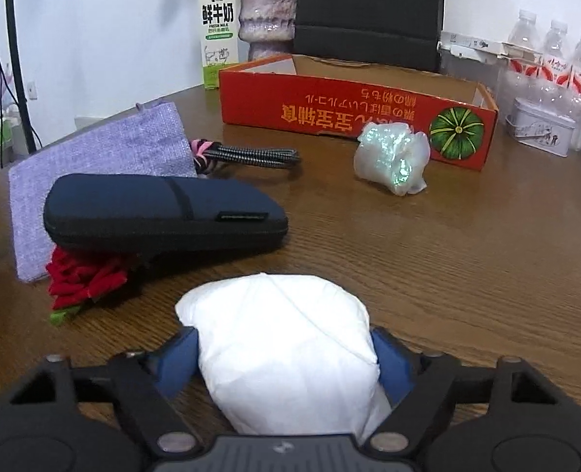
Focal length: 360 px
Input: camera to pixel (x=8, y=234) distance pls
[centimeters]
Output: 24.1 cm
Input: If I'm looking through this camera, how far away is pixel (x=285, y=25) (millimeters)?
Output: 584 mm
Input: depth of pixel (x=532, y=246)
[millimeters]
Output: 236 mm
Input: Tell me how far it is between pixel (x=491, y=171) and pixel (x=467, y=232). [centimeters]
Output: 15.7 cm
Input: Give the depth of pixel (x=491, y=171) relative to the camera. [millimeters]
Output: 355 mm
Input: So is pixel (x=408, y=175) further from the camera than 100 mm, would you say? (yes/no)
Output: yes
